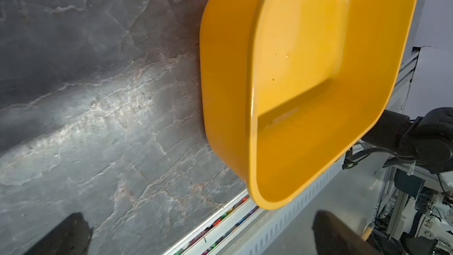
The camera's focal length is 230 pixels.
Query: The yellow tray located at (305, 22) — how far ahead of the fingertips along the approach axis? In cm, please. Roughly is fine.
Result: 18
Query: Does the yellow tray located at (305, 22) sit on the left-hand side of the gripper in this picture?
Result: Nope.
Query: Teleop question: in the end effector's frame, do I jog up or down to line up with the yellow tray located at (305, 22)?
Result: up
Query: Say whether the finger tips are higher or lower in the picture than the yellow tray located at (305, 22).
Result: Lower.
